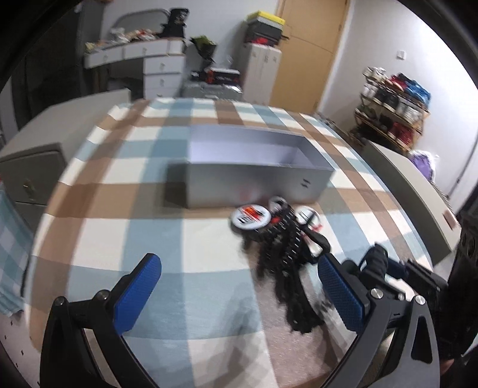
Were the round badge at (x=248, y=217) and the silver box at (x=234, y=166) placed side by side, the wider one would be the silver box.
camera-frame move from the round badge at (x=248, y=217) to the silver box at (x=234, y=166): 1.4 cm left, 5.1 cm up and 2.5 cm back
